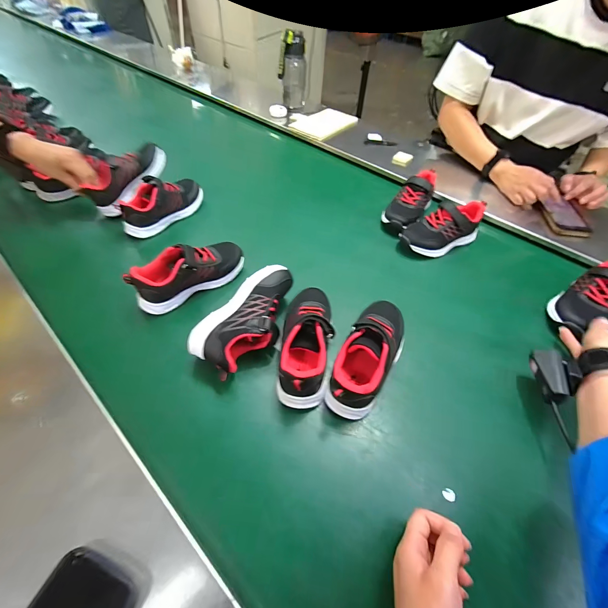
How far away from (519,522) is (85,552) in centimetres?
45.0

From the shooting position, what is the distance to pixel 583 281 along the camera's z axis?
0.504 m

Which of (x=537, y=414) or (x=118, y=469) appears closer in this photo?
(x=118, y=469)

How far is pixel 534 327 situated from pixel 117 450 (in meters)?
0.647

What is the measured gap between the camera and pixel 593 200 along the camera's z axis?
2.104ft

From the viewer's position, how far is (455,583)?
0.736 feet

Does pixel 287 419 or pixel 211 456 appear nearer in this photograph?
pixel 211 456

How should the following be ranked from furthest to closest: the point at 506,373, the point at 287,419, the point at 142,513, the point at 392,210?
the point at 392,210, the point at 506,373, the point at 287,419, the point at 142,513

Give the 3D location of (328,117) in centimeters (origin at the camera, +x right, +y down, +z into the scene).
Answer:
(7.9, -59.8, 93.7)

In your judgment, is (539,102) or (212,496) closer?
(212,496)

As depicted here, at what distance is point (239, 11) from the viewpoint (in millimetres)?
1803

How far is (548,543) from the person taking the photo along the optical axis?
31.1 cm

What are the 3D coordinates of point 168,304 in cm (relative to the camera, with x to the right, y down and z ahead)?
(-22.2, 0.0, 47.9)

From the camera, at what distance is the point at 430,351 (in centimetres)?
47.2

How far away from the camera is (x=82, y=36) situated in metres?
1.527

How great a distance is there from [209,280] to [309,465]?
1.060ft

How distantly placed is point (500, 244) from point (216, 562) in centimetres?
73.4

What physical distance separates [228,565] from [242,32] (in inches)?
101.38

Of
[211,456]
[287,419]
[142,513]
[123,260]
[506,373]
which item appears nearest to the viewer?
[142,513]

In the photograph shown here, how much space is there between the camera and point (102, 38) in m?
1.568

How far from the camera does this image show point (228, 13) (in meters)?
1.832

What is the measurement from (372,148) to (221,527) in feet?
3.098

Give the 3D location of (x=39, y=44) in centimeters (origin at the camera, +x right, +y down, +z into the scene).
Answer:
(-166.9, -164.1, 183.9)
